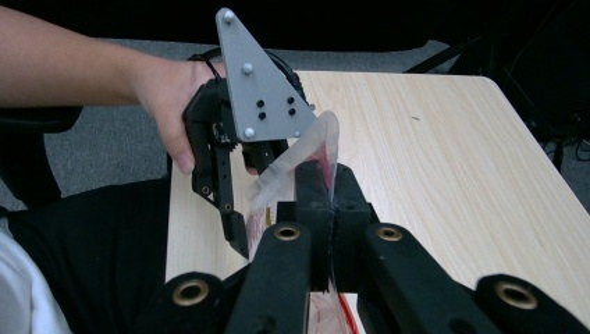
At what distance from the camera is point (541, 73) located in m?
1.218

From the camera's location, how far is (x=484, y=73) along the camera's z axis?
129.4cm

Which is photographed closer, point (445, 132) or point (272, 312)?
point (272, 312)

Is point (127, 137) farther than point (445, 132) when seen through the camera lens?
Yes

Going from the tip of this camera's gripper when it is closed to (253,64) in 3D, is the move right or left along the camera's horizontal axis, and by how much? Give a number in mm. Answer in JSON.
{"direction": "left", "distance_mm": 32}

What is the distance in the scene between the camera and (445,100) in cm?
53.8

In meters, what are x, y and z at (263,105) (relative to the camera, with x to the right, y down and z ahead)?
(-0.019, -0.037, 0.182)

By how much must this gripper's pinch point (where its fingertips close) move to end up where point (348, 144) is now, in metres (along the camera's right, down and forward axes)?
(0.071, -0.040, 0.339)

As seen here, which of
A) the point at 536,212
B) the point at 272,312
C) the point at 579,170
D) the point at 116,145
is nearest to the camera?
the point at 272,312

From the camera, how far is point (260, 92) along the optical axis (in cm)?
17.8

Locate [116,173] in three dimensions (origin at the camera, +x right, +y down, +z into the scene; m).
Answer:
(-0.607, 0.023, 1.024)

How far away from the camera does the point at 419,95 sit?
0.535 metres

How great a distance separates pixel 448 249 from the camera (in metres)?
0.384

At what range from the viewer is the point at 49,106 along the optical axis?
30.4 centimetres

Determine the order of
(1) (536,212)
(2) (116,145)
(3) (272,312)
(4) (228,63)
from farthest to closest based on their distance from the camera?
(2) (116,145), (1) (536,212), (4) (228,63), (3) (272,312)

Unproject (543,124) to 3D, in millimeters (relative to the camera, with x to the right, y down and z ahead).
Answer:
(1076, -182, 1298)

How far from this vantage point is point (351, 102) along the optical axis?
1.634 feet

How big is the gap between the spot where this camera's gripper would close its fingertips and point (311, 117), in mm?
95

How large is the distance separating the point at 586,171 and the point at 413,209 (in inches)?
58.45

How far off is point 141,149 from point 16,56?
0.878 metres

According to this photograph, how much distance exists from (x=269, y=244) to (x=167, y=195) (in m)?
0.416

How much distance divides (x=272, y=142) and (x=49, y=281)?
0.309 metres

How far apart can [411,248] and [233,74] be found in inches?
5.38

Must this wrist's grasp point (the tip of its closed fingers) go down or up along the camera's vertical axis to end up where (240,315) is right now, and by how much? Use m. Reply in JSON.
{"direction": "down", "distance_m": 0.018}

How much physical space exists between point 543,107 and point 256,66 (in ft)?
5.100

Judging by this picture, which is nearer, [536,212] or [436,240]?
[436,240]

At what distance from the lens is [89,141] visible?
1067 millimetres
